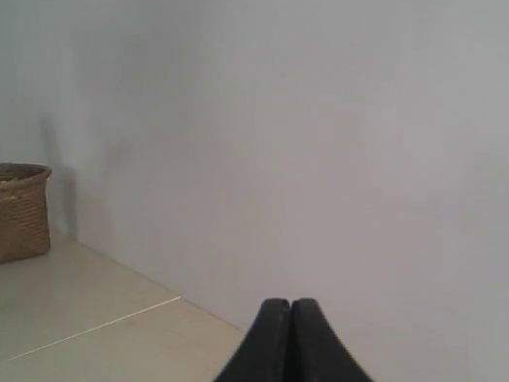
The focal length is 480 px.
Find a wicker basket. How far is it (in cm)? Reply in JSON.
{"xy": [13, 210], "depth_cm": 104.2}
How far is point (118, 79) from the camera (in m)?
0.88
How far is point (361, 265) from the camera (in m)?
0.63
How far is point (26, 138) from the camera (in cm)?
119.2
